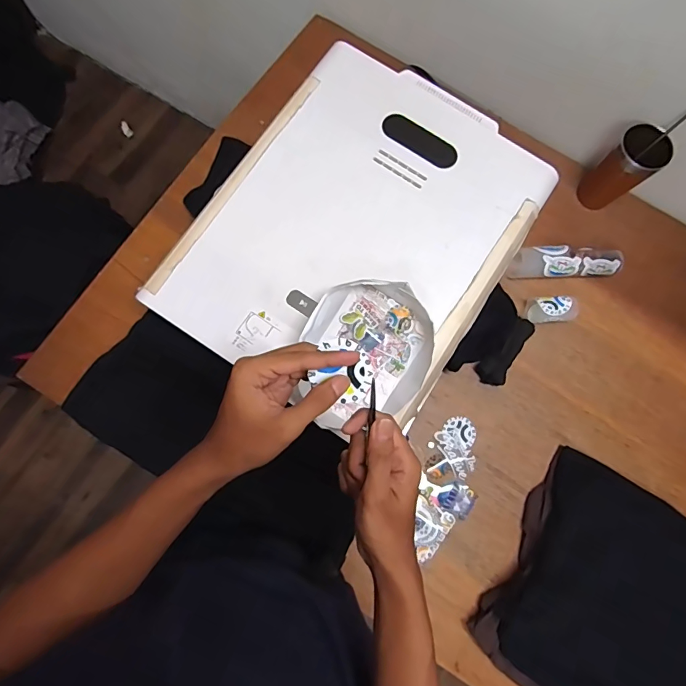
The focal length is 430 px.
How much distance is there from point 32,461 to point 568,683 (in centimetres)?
159.3

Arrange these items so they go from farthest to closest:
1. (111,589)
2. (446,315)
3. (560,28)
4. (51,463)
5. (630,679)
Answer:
1. (51,463)
2. (560,28)
3. (630,679)
4. (446,315)
5. (111,589)

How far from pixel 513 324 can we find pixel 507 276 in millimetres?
110

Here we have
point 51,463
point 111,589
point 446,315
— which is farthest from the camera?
point 51,463

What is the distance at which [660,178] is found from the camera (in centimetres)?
100.7

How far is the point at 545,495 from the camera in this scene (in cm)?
70.6

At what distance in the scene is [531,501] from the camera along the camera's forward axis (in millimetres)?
715

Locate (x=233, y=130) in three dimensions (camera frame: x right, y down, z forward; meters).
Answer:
(-0.209, -0.405, 0.825)

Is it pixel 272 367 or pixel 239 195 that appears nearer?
pixel 272 367

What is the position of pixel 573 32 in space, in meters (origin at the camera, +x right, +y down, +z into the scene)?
(0.460, -0.619, 0.862)

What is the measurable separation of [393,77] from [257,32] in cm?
139.6

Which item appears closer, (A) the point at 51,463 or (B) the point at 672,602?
(B) the point at 672,602

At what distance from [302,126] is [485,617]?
0.790 metres

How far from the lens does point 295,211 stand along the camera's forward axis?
24.62 inches

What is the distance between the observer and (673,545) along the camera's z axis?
724 millimetres

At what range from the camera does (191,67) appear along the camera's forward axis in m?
1.681

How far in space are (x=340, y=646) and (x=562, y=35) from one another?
112.0 centimetres

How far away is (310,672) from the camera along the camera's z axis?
366mm

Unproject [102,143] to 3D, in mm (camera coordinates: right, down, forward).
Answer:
(-948, -788, 1704)

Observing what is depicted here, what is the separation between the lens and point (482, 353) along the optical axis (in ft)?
2.412

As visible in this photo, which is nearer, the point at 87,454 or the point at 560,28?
the point at 560,28

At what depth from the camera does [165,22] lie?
164.0 centimetres

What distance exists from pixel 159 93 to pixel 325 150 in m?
1.491
